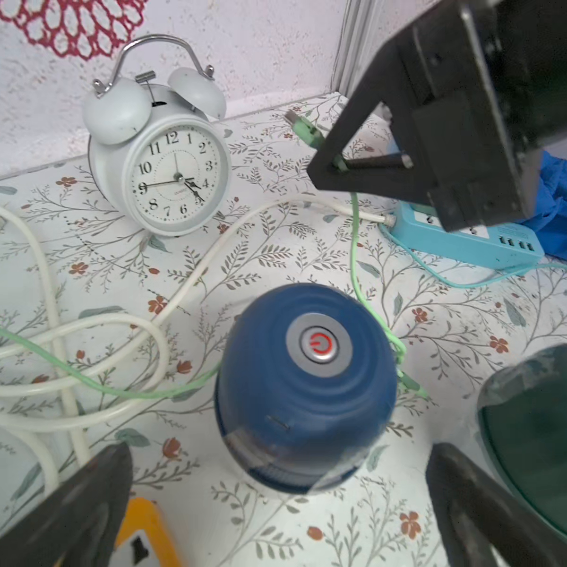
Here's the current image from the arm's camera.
Question: To tow the white twin-bell alarm clock closer to the centre of the photo, which side of it should the rope be tied to, right or left?
Answer: right

Question: Which of the white twin-bell alarm clock or the navy grinder would a wiper moving upward from the image's bottom border reach sooner?
Answer: the navy grinder

Question: Which answer, right or left, is the true side of the gripper where the white twin-bell alarm clock sits in the camera view?
Answer: left

Question: If this photo were turned upside down, which would then appear higher in it: the white twin-bell alarm clock or the navy grinder?
Answer: the navy grinder

